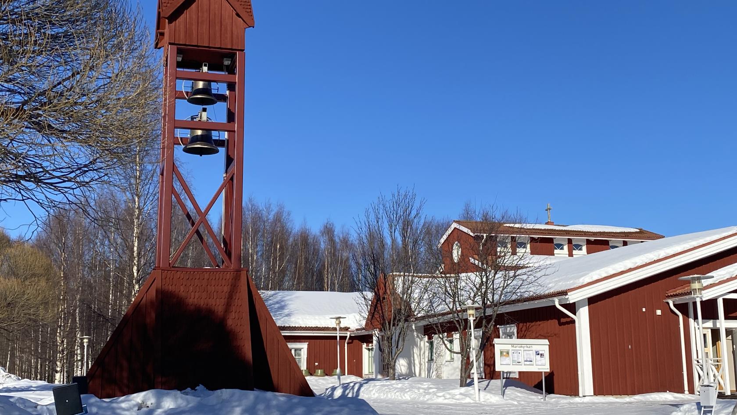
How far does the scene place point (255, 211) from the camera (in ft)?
182

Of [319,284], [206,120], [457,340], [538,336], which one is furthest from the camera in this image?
[319,284]

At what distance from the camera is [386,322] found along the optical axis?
77.1 feet

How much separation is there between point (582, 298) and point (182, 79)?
10.3m

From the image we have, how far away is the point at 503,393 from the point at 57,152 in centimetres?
1207

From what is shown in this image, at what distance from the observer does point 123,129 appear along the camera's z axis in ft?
31.6

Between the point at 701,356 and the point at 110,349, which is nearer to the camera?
the point at 110,349

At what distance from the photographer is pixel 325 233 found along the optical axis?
63781mm

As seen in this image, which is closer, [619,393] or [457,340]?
[619,393]

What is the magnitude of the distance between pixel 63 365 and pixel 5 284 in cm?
422

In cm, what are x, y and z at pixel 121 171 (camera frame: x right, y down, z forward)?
(-390, -57, 1132)

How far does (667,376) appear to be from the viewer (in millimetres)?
17422

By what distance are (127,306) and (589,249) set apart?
837 inches

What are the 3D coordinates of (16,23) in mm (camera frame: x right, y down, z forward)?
(-4529, -2373, 9250)

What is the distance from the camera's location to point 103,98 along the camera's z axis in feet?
30.8

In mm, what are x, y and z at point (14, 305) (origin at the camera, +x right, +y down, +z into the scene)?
(-14929, 4123, 30266)

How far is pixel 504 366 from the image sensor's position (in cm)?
1658

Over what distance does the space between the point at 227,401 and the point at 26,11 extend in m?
6.85

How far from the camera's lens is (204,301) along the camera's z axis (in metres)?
13.8

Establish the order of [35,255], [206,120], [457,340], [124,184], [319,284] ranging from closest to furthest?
1. [124,184]
2. [206,120]
3. [457,340]
4. [35,255]
5. [319,284]

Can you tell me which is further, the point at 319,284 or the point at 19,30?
the point at 319,284

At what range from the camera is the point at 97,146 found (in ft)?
31.1

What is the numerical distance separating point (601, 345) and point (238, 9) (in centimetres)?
1133
